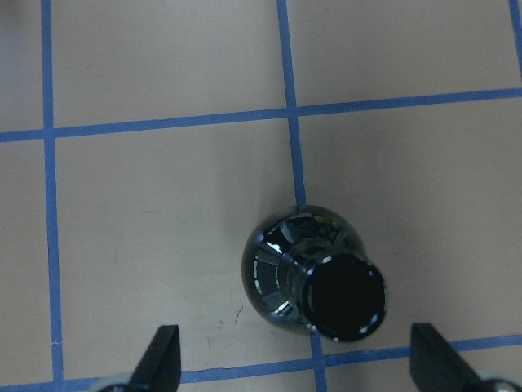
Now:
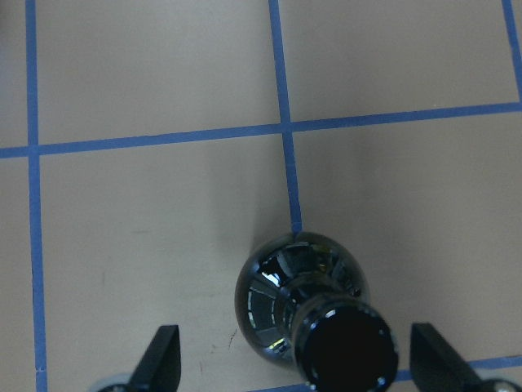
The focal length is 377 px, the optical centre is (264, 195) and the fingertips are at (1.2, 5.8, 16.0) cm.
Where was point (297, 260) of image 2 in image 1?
[299, 229]
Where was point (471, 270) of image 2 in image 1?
[471, 252]
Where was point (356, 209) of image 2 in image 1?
[360, 191]
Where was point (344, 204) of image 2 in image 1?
[348, 186]
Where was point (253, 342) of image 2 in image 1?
[259, 308]
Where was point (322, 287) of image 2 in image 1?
[323, 248]
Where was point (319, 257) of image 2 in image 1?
[321, 228]
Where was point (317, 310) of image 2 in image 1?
[314, 259]
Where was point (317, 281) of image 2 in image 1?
[318, 245]
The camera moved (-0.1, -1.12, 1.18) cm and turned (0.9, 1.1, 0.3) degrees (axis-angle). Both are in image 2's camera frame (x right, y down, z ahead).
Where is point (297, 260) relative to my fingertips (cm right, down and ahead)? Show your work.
Same point in image 1: (299, 229)
Lens distortion: small
With the camera's turn undone = (299, 229) rotated by (-0.9, -1.1, -0.3) degrees = (292, 235)
Shift in y = 235 - 260 = -25 px
Pixels from centre = 235 - 195 = 40 px
Depth = (focal length * move down - pixels from centre * move ahead) / shift = (377 * (-1.12) - 40 * 1.18) / (-25) = (-422.24 - 47.2) / (-25) = -469.44 / (-25) = 18.8 cm
Right of the camera = (x - centre x) * depth / focal length = (297 - 264) * 18.8 / 377 = 1.6 cm
Down from the camera = (y - centre y) * depth / focal length = (260 - 195) * 18.8 / 377 = 3.2 cm
From the fingertips = (right, down, depth) - fingertips = (1.6, 3.2, 18.8) - (1.2, 5.8, 16.0) = (0.4, -2.6, 2.8) cm
Is that point where the fingertips would close? no
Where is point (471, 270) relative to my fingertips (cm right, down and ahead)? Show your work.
Same point in image 1: (471, 252)
Lens distortion: small
With the camera's turn undone = (471, 252) rotated by (-0.9, -1.1, -0.3) degrees = (462, 256)
Shift in y = 256 - 270 = -14 px
Pixels from centre = 256 - 195 = 61 px
Depth = (focal length * move down - pixels from centre * move ahead) / shift = (377 * (-1.12) - 61 * 1.18) / (-14) = (-422.24 - 71.98) / (-14) = -494.22 / (-14) = 35.3 cm
Right of the camera = (x - centre x) * depth / focal length = (471 - 264) * 35.3 / 377 = 19.4 cm
Down from the camera = (y - centre y) * depth / focal length = (270 - 195) * 35.3 / 377 = 7.0 cm
From the fingertips = (right, down, depth) - fingertips = (19.4, 7.0, 35.3) - (1.2, 5.8, 16.0) = (18.2, 1.2, 19.3) cm
Is that point where the fingertips would close? no
